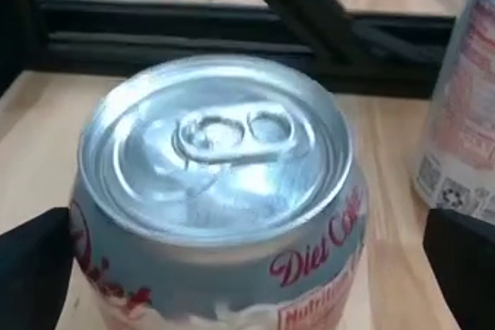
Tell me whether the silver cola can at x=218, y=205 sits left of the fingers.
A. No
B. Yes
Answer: B. Yes
